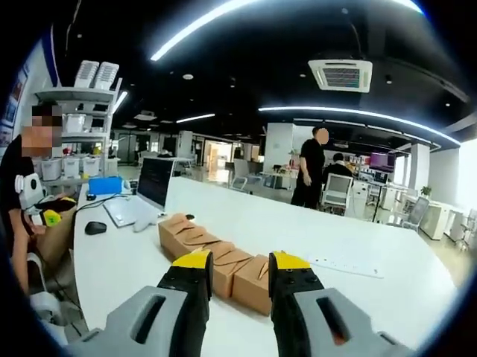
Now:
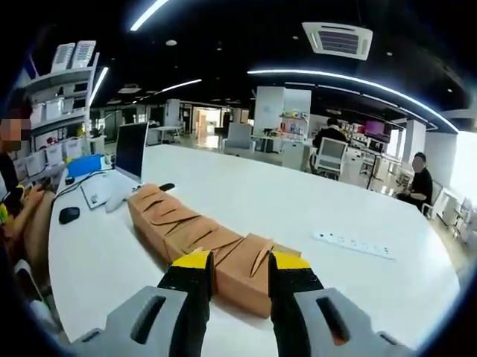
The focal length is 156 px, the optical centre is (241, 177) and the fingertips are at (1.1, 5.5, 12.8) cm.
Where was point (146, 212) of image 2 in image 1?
[178, 235]
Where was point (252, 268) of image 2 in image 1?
[259, 274]
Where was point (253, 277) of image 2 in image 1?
[261, 280]
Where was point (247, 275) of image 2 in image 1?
[256, 278]
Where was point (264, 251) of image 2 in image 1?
[268, 260]
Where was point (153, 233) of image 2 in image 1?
[185, 251]
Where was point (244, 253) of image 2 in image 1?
[254, 265]
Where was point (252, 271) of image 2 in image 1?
[259, 276]
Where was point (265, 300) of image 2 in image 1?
[267, 301]
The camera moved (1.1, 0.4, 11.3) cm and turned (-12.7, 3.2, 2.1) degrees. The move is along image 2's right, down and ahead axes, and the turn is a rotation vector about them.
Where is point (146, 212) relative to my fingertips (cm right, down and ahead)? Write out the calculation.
Match in image 1: (178, 235)
Lens distortion: too large to triangulate
Estimated depth ≈ 27.4 cm
Right of the camera ≈ -19.6 cm
Down from the camera ≈ 7.1 cm
From the fingertips = (right, down, depth) - fingertips = (-19.6, 7.1, 27.4) - (1.1, 5.5, 12.8) = (-20.7, 1.6, 14.6) cm
Between the fingers? no
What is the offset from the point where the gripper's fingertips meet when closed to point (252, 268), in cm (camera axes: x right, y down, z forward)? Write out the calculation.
Match in image 1: (259, 274)
Lens distortion: too large to triangulate
Estimated depth ≈ 18.3 cm
Right of the camera ≈ 1.4 cm
Down from the camera ≈ 12.2 cm
From the fingertips = (right, down, depth) - fingertips = (1.4, 12.2, 18.3) - (1.1, 5.5, 12.8) = (0.3, 6.7, 5.5) cm
Between the fingers? no
